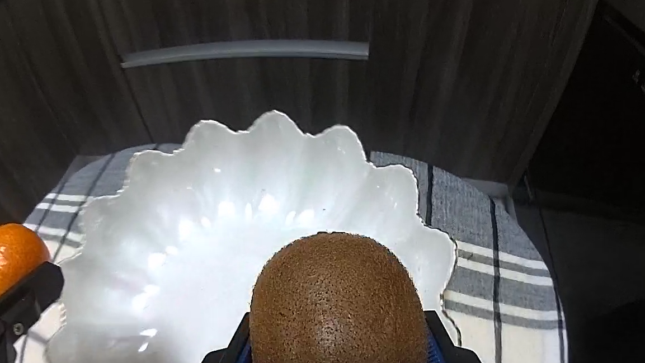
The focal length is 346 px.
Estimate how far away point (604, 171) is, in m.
0.466
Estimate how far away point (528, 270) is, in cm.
27.2
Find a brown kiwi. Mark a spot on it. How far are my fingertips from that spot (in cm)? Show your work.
Where the fingertips would meet: pixel (342, 323), depth ≈ 12.9 cm
Brown kiwi: pixel (337, 327), depth ≈ 8.7 cm
Ahead = object depth - fingertip depth = 8.7 - 12.9 = -4.2 cm
Right of the fingertips ≈ -0.2 cm
Down from the fingertips ≈ -1.1 cm
Total distance = sqrt(ahead^2 + right^2 + down^2) = sqrt((-4.2)^2 + (-0.2)^2 + (-1.1)^2) = 4.3 cm
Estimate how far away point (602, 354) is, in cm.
44.0
